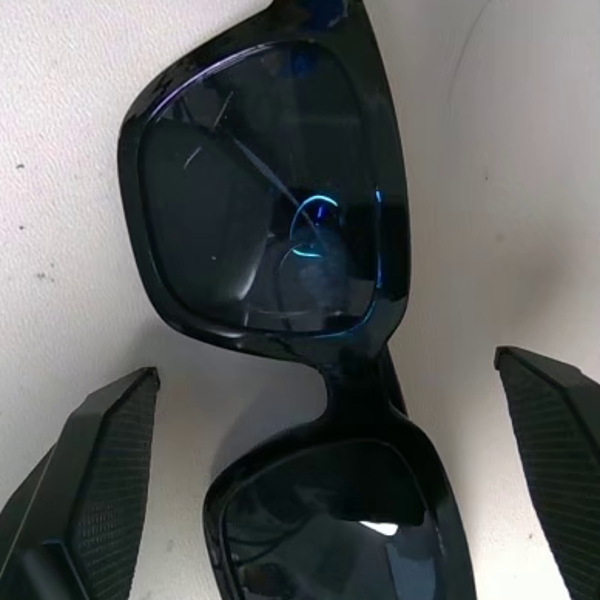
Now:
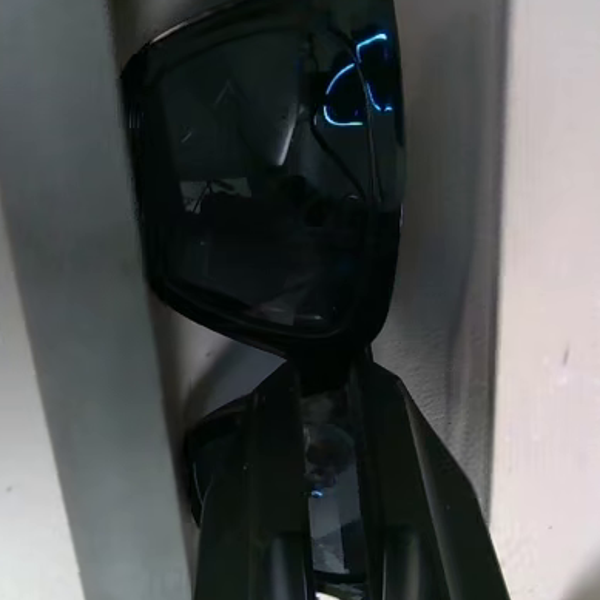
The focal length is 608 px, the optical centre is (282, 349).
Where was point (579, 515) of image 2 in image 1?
out of view
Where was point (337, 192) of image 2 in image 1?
moved
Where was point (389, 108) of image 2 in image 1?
moved
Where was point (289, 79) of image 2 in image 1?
moved
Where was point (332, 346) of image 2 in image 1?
moved
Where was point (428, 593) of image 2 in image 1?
on the gripper
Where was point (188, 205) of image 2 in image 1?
moved
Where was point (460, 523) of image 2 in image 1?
on the gripper
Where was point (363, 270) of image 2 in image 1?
moved
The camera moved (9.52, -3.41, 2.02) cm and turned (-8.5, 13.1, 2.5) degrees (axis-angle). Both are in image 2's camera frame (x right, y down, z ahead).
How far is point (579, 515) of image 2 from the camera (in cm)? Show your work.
Same point in image 1: out of view, so can't triangulate
Depth ≈ 23.3 cm
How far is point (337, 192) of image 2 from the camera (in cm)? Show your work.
Same point in image 1: it moved, so can't triangulate
Depth ≈ 11.5 cm
